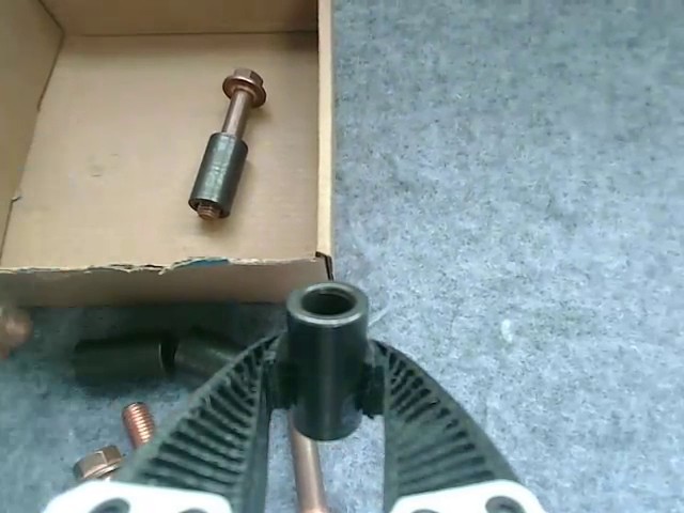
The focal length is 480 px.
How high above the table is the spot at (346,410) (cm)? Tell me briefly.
Its height is 8.4 cm.

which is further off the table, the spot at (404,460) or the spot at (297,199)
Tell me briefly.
It's the spot at (404,460).

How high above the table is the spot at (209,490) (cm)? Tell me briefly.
It's 11.4 cm up.

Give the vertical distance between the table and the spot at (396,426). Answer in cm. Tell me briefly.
Its height is 10.2 cm.

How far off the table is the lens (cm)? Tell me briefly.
The camera is at 19.8 cm.

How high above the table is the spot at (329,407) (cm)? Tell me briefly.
It's 8.6 cm up.

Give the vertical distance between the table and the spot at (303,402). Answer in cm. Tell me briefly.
It's 8.6 cm up.

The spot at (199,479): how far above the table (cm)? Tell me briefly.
It's 11.3 cm up.

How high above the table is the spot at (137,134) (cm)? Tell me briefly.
It's 0.0 cm up.

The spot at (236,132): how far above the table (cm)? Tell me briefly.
It's 1.5 cm up.

